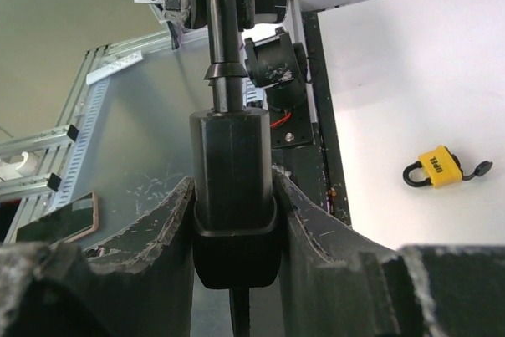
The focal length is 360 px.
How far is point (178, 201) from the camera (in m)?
0.109
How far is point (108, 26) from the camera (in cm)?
129.6
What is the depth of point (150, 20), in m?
1.043
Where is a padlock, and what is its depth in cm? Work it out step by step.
Position in the image: (437, 161)
Edges: (441, 145), (450, 183)
Size in pixels = √((450 − 441)² + (183 − 145)²) = 39 px
Real size ≈ 4.9 cm
Depth = focal length × real size / size in pixels = 360 × 4.9 / 39 = 45.2 cm
